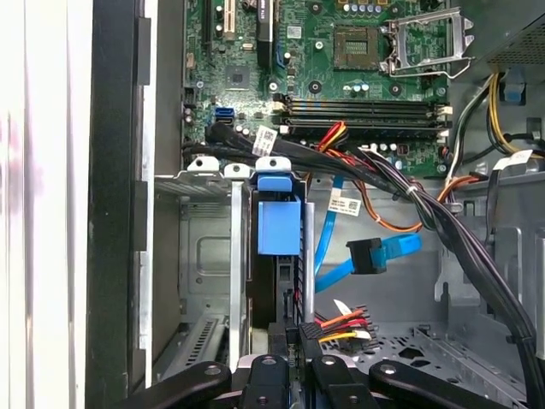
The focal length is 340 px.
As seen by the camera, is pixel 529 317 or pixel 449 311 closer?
pixel 529 317

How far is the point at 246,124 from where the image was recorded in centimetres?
30.8

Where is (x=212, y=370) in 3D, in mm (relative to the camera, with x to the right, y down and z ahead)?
(-19, 53, 107)

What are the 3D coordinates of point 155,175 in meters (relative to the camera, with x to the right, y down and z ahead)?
(-0.056, -0.014, 0.161)

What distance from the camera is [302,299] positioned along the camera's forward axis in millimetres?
176

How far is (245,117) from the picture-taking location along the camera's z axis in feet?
1.01

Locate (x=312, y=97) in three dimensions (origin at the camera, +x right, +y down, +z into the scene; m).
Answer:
(0.037, -0.098, 0.312)

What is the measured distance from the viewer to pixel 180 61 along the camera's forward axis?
0.963 feet

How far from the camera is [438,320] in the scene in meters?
0.32

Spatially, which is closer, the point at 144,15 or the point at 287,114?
the point at 144,15

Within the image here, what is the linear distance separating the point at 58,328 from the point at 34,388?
6.0 cm

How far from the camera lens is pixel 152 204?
156 millimetres

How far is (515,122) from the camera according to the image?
0.33 m

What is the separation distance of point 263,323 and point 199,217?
0.17 meters

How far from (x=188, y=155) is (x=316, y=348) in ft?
0.66

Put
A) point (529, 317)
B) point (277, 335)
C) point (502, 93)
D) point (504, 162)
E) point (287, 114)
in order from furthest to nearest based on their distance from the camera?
1. point (502, 93)
2. point (287, 114)
3. point (504, 162)
4. point (529, 317)
5. point (277, 335)

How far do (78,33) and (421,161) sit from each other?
1.138ft

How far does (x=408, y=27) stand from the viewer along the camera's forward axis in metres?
0.32

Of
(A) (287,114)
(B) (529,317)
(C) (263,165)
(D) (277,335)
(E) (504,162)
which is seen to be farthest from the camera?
(A) (287,114)

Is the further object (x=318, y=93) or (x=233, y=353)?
(x=318, y=93)

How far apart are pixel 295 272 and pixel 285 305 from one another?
17 millimetres

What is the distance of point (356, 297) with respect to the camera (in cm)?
32.4

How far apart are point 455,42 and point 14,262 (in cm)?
44.9
